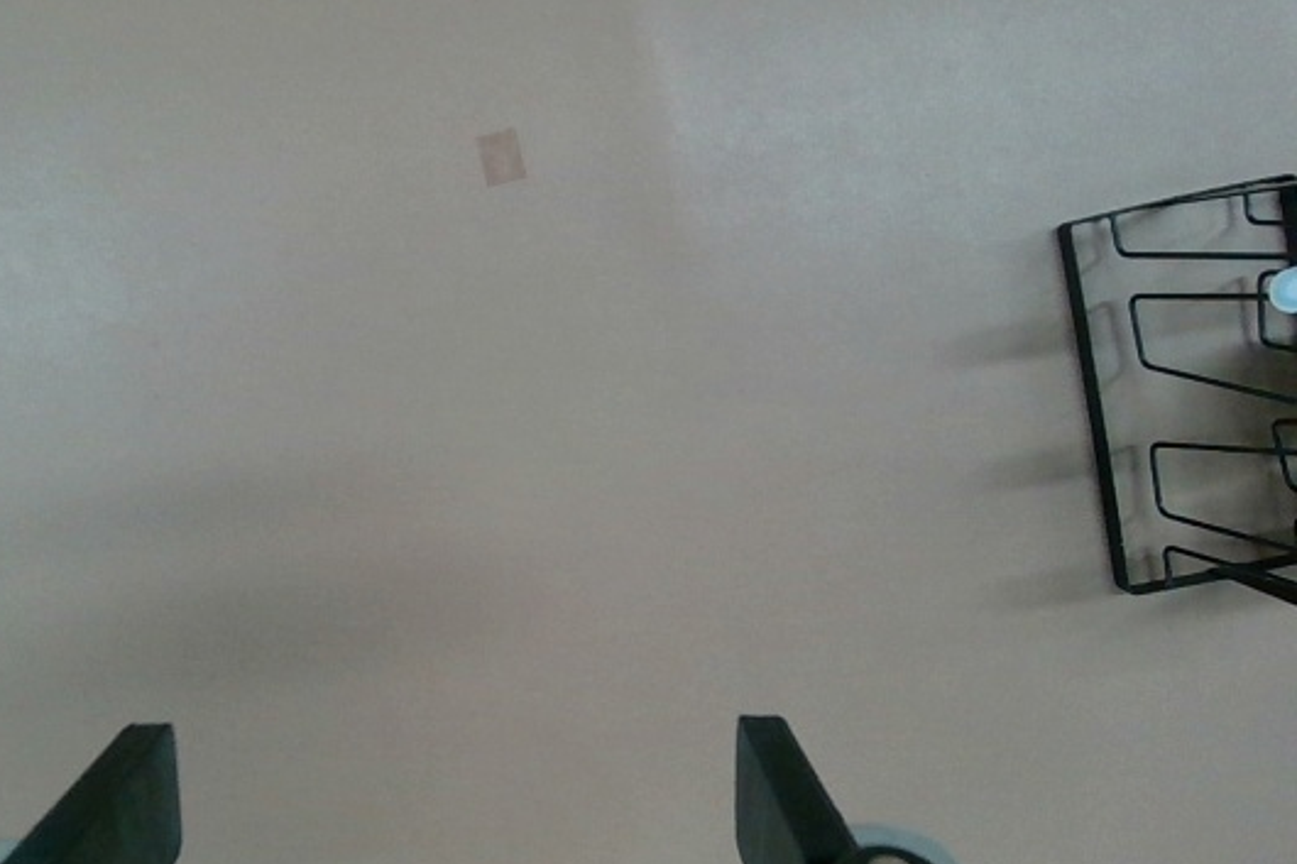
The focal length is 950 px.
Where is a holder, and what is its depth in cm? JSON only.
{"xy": [1202, 397], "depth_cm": 55.5}
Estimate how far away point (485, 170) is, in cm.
55.4
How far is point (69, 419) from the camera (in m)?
0.57
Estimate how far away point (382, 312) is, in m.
0.56
